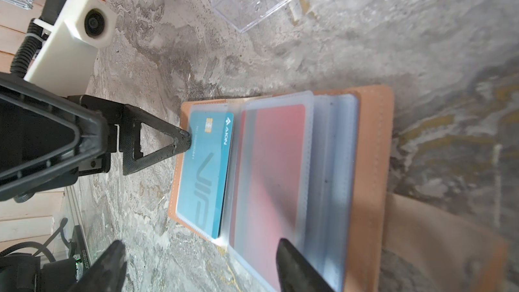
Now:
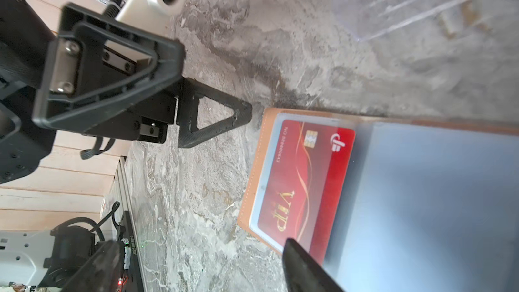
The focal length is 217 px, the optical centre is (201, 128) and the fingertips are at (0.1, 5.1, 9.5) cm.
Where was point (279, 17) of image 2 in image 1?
[186, 14]
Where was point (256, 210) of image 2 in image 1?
[180, 199]
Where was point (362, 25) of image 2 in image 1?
[241, 17]
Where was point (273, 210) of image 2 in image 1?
[192, 196]
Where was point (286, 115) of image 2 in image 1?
[195, 106]
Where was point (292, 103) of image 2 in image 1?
[200, 93]
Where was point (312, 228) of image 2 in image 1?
[217, 205]
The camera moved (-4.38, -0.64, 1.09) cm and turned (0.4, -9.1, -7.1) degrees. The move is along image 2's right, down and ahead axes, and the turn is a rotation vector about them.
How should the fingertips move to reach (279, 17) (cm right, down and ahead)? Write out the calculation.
In image 1: (186, 14)
Lens distortion: small
Corrected for the turn = (186, 14) rotated by (-0.4, 9.1, 7.1) degrees = (235, 16)
Parallax in x = 235 - 279 = -44 px
Pixels from centre = 235 - 201 = 34 px
Depth = (focal length · move right - pixels from centre · move ahead) / parallax = (217 · (-4.38) - 34 · 1.09) / (-44) = (-950.46 - 37.06) / (-44) = -987.52 / (-44) = 22.4 cm
Right of the camera ≈ 8.1 cm
Down from the camera ≈ -10.7 cm
From the fingertips = (right, down, depth) - fingertips = (8.1, -10.7, 22.4) - (0.1, 5.1, 9.5) = (8.0, -15.8, 12.9) cm
Between the fingers? no
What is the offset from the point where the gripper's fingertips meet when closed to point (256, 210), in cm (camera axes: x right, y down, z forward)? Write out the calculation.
In image 1: (180, 199)
Lens distortion: small
Corrected for the turn = (180, 199) rotated by (-0.4, 9.1, 7.1) degrees = (206, 199)
Parallax in x = 206 - 256 = -50 px
Pixels from centre = 206 - 201 = 5 px
Depth = (focal length · move right - pixels from centre · move ahead) / parallax = (217 · (-4.38) - 5 · 1.09) / (-50) = (-950.46 - 5.45) / (-50) = -955.91 / (-50) = 19.1 cm
Right of the camera ≈ 4.9 cm
Down from the camera ≈ 6.7 cm
From the fingertips = (right, down, depth) - fingertips = (4.9, 6.7, 19.1) - (0.1, 5.1, 9.5) = (4.8, 1.6, 9.6) cm
Between the fingers? no
